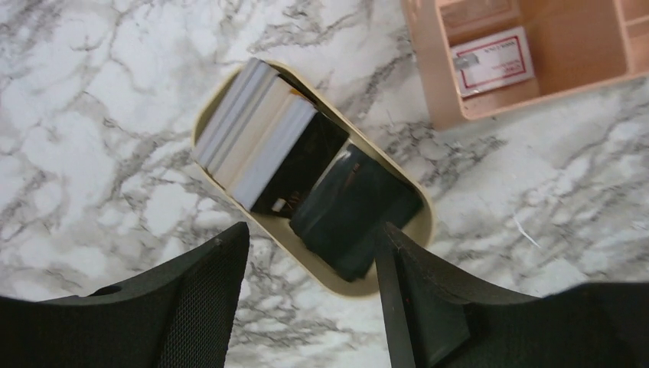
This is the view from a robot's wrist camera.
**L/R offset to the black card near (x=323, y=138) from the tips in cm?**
0.5 cm to the right

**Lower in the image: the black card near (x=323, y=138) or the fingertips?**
the fingertips

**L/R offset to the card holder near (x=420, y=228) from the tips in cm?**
7.9 cm to the right

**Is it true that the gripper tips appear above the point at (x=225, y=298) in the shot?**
yes

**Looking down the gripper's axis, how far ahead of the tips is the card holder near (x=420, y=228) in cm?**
5.7 cm

